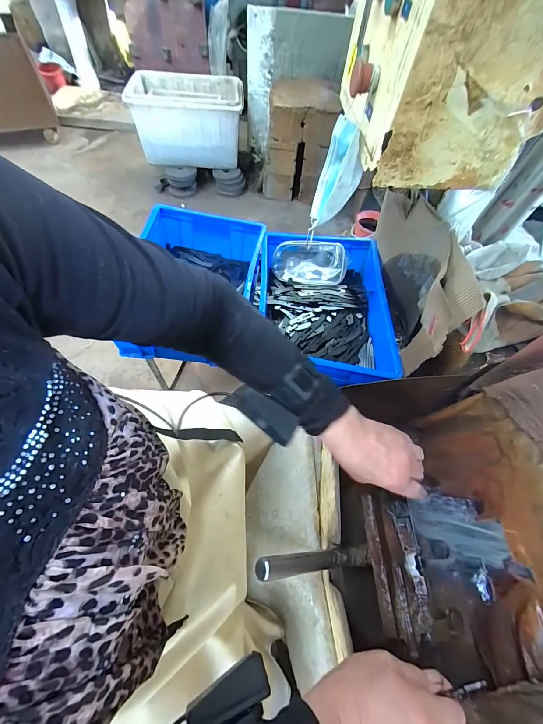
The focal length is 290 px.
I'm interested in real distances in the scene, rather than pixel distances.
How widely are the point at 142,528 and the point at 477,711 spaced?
49.2 cm

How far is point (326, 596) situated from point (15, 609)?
0.390 metres

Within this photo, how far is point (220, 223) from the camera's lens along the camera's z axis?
2.550ft

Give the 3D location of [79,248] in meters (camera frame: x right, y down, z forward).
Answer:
(-0.117, -0.069, 0.173)

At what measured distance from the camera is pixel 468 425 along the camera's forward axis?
1.517 ft

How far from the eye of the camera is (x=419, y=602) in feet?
1.127

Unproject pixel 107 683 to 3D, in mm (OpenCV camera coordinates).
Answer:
(-92, 181, 161)

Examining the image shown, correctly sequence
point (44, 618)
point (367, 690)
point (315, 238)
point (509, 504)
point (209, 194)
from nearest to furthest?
point (44, 618) < point (367, 690) < point (509, 504) < point (315, 238) < point (209, 194)

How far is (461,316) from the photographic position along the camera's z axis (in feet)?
1.418

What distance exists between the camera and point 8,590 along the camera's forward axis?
0.141m

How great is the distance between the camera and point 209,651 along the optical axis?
1.268 ft

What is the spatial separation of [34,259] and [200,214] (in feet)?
2.303

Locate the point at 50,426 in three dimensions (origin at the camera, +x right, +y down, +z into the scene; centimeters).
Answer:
(-13.6, 4.0, 17.6)

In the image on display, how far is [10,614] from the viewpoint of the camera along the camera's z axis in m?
0.138

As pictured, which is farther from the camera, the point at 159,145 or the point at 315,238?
the point at 159,145

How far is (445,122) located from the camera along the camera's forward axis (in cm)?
34.8

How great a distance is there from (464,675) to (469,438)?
33.8cm

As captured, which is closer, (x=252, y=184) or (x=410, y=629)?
(x=410, y=629)

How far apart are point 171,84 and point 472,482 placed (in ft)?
7.746

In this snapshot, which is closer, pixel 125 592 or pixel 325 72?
pixel 125 592

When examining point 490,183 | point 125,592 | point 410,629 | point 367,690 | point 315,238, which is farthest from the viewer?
point 315,238

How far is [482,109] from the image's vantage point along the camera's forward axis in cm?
33.7

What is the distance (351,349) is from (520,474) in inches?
14.68
